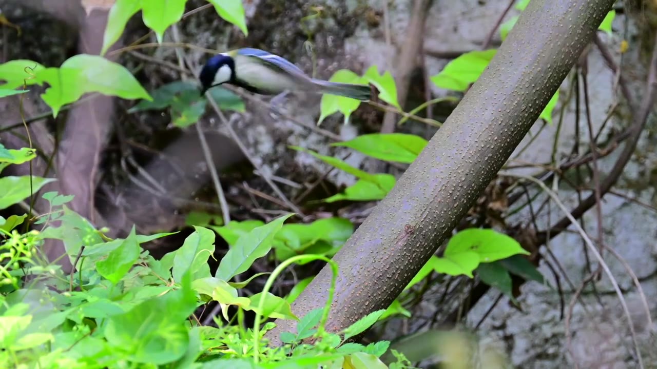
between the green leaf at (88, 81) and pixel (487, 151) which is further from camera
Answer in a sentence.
The more distant is the green leaf at (88, 81).

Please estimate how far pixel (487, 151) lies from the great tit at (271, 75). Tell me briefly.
roughly 19.9 centimeters

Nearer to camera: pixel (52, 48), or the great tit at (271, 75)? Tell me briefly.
Closer: the great tit at (271, 75)

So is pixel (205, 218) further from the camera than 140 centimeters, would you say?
no

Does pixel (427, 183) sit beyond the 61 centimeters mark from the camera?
no

